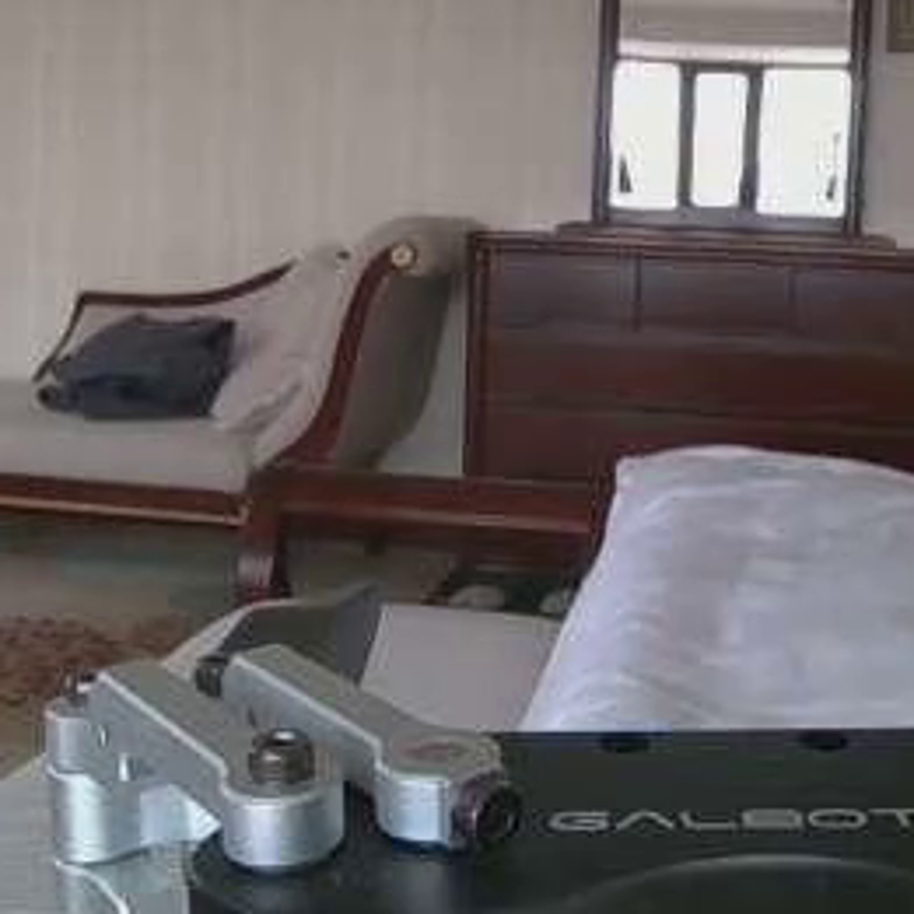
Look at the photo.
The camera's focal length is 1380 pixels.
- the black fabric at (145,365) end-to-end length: 1.4 ft.
